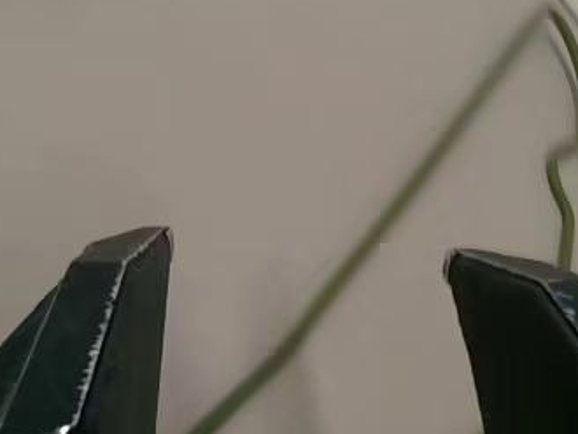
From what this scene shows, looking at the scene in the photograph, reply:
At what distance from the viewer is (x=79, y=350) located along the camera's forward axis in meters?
0.065

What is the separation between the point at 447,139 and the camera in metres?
0.234

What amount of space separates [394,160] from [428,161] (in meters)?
0.014

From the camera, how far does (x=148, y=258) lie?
0.085 metres

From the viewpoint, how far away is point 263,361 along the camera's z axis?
0.173 m

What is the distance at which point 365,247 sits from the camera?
201mm

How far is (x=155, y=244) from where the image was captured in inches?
3.55

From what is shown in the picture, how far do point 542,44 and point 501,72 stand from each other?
34 millimetres

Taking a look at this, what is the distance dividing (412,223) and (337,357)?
5.3cm

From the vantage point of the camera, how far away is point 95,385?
2.44 inches

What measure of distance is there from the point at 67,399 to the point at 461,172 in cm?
19.0

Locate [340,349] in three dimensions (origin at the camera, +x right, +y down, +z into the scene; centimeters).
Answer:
(1.4, 3.5, 18.5)

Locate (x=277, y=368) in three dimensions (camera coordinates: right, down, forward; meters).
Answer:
(-0.003, 0.038, 0.174)

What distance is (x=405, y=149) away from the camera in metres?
0.222

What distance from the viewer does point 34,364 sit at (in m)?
0.064

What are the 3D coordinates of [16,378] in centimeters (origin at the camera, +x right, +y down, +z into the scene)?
(-2.5, 1.5, 6.3)

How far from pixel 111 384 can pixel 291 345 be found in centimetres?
11.5
